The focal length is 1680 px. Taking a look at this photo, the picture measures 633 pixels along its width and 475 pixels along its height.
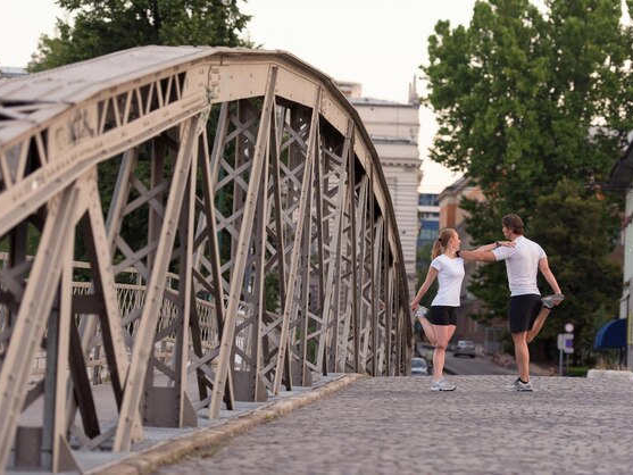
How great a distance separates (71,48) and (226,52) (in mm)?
35334

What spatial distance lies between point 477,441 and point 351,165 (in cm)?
903

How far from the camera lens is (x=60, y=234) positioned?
7.54 m

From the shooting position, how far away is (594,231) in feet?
218

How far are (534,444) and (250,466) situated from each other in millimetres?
2523

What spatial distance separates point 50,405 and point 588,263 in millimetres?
60320

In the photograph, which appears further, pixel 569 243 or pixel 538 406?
pixel 569 243

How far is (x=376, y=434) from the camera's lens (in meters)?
11.3

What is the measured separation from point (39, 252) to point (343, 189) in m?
11.5

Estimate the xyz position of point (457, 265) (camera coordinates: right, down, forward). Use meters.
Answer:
(1.54, 0.30, 18.38)

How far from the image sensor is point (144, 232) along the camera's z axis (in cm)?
4332

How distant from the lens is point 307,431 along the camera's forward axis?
11556 mm

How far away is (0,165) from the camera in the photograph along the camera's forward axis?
676 cm

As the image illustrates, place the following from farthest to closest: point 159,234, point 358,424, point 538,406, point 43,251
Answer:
1. point 538,406
2. point 358,424
3. point 159,234
4. point 43,251

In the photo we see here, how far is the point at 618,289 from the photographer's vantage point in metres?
69.5

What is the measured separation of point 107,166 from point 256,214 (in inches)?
1063

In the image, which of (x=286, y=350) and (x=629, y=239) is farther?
(x=629, y=239)

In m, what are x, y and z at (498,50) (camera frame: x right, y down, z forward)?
(6.90, -7.09, 63.66)

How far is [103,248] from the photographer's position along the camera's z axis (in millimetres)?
8423

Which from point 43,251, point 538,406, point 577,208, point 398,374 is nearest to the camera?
point 43,251

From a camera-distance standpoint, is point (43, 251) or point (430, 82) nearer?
point (43, 251)

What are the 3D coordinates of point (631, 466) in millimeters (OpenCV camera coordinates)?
(1779, 1294, 9477)

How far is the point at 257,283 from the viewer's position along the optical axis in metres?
13.4
